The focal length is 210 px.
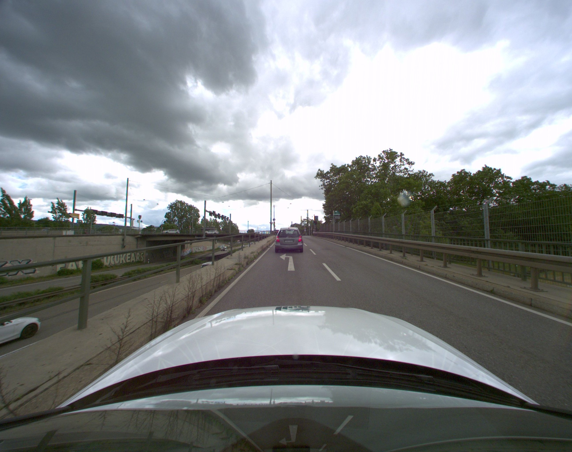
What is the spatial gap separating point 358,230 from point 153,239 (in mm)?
50010

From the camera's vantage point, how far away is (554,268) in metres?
4.22

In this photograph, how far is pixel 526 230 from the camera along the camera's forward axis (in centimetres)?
566

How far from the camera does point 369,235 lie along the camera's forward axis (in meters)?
16.2

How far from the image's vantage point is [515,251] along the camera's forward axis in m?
4.95

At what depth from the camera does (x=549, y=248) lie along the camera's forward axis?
5112mm

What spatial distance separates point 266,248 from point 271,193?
31.7 meters

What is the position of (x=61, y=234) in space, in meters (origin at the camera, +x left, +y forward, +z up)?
(41.09, 38.45, -1.73)

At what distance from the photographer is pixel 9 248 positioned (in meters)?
26.2

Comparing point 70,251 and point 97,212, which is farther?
point 97,212

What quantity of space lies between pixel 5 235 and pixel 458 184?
88.8m

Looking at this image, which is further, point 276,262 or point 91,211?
point 91,211

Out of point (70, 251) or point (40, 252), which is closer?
point (40, 252)

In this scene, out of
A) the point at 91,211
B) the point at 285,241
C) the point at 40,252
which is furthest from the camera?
the point at 91,211

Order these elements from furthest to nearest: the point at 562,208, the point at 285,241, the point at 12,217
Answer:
the point at 12,217
the point at 285,241
the point at 562,208

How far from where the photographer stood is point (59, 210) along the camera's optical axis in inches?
1721

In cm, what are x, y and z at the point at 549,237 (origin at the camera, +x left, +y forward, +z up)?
(-622, 513, -30)

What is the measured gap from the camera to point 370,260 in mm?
9910

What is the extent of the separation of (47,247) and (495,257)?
154ft

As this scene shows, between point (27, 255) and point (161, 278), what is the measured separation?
1813cm

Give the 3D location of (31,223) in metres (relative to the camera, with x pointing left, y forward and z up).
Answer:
(44.97, 37.25, 0.20)

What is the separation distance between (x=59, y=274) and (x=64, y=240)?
5.14 metres

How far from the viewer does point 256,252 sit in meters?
12.1
